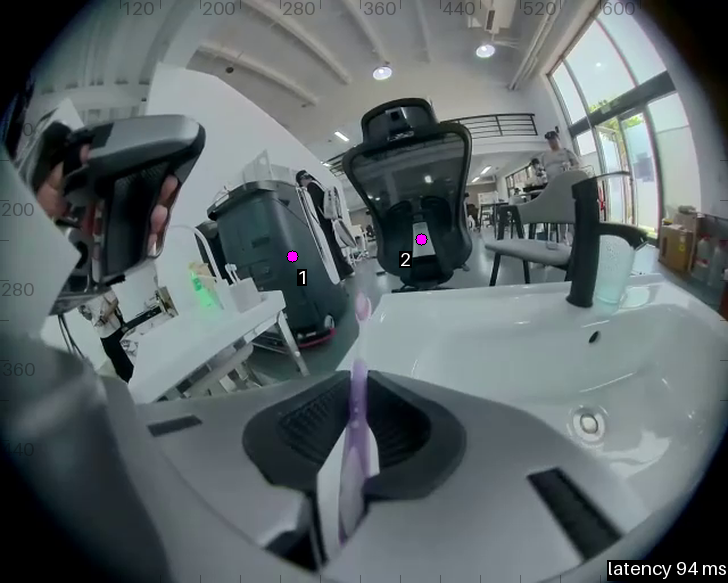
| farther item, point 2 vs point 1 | point 1 |
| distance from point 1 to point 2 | 68 centimeters |
